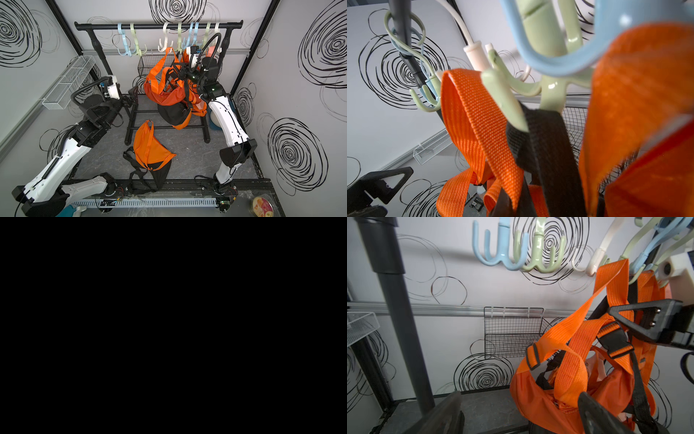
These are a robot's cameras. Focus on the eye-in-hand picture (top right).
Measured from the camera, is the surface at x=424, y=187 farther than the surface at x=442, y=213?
yes
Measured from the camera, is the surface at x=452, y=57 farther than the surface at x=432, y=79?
yes
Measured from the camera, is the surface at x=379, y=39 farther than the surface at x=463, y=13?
no
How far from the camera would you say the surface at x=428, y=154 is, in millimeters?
546 mm
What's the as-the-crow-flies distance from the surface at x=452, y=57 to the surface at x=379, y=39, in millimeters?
266 mm
